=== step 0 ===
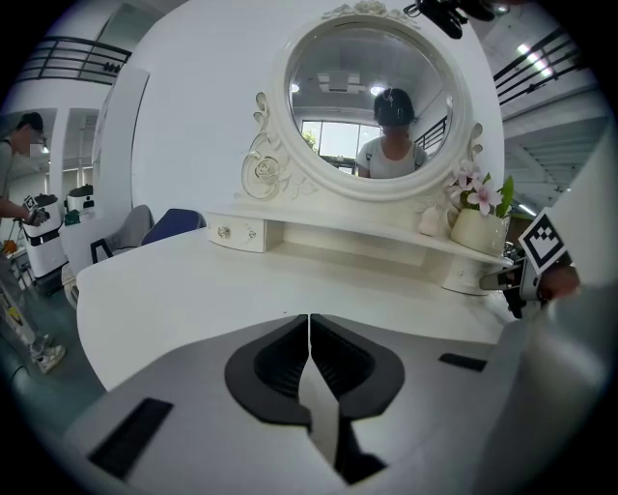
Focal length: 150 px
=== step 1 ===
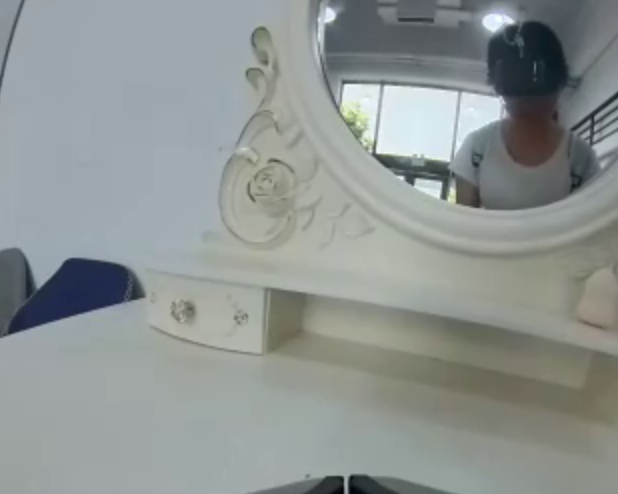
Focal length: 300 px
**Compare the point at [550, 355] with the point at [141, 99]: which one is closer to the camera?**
The point at [550, 355].

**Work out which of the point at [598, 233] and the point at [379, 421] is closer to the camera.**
The point at [379, 421].

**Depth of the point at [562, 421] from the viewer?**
19.7 cm.

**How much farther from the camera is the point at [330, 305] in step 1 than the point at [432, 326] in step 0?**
25.0 cm.

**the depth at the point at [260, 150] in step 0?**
34.9 cm.

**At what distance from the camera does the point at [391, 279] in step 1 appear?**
36.3 cm.

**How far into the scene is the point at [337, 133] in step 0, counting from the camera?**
35.3 cm.

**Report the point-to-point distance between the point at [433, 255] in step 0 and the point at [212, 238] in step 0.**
54.0 cm.

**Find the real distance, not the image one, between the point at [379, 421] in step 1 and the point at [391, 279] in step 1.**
19.2 cm.

